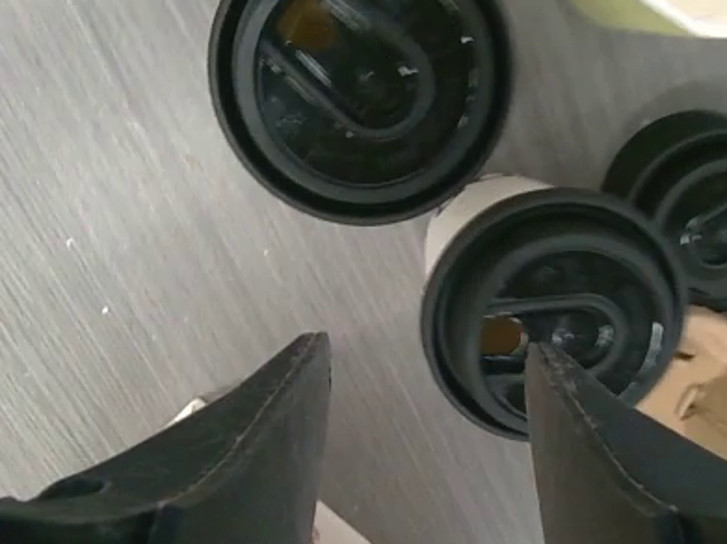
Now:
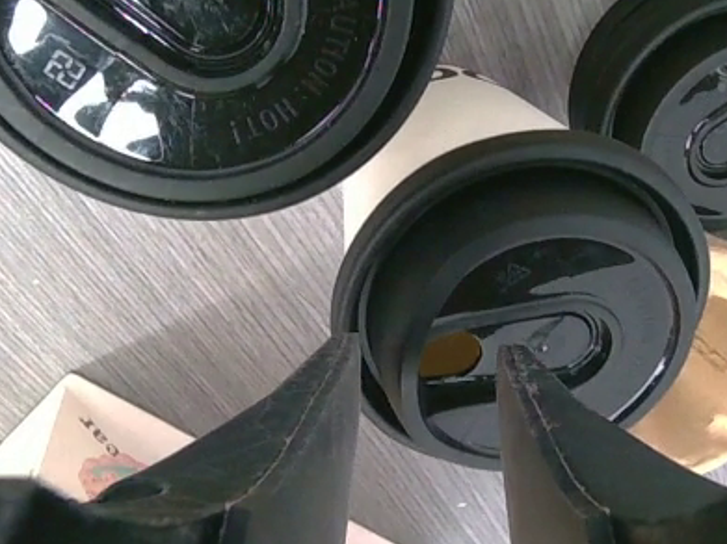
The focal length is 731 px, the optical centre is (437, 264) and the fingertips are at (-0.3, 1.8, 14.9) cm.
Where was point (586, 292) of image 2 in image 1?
[595, 291]
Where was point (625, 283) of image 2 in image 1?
[621, 287]
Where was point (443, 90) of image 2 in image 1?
[504, 180]
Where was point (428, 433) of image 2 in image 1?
[488, 394]
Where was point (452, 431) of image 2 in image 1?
[497, 396]
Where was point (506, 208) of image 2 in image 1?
[542, 229]
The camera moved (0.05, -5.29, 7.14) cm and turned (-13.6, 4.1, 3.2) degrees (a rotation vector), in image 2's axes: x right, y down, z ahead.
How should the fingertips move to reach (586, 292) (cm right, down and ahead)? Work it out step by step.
In image 1: (595, 291)
Lens distortion: small
Corrected for the turn = (595, 291) rotated by (13.6, -4.1, -3.2) degrees = (540, 109)
Parallax in y = 109 - 292 = -183 px
Pixels from centre = 109 - 264 = -155 px
Depth = (focal length * move down - pixels from centre * move ahead) / parallax = (731 * (-5.29) - (-155) * 7.14) / (-183) = (-3866.99 - (-1106.7)) / (-183) = -2760.29 / (-183) = 15.1 cm
Right of the camera = (x - centre x) * depth / focal length = (586 - 437) * 15.1 / 731 = 3.1 cm
Down from the camera = (y - centre y) * depth / focal length = (292 - 264) * 15.1 / 731 = 0.6 cm
Offset = (right, down, depth) - fingertips = (3.1, 0.6, 15.1) - (-0.3, 1.8, 14.9) = (3.4, -1.2, 0.2) cm
Would closing now pinch that exact spot? maybe
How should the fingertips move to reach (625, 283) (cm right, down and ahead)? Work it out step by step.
In image 1: (621, 287)
Lens distortion: small
Corrected for the turn = (621, 287) rotated by (13.6, -4.1, -3.2) degrees = (566, 103)
Parallax in y = 103 - 283 = -180 px
Pixels from centre = 103 - 264 = -161 px
Depth = (focal length * move down - pixels from centre * move ahead) / parallax = (731 * (-5.29) - (-161) * 7.14) / (-180) = (-3866.99 - (-1149.54)) / (-180) = -2717.45 / (-180) = 15.1 cm
Right of the camera = (x - centre x) * depth / focal length = (625 - 437) * 15.1 / 731 = 3.9 cm
Down from the camera = (y - centre y) * depth / focal length = (283 - 264) * 15.1 / 731 = 0.4 cm
Offset = (right, down, depth) - fingertips = (3.9, 0.4, 15.1) - (-0.3, 1.8, 14.9) = (4.2, -1.4, 0.2) cm
Would closing now pinch that exact spot? maybe
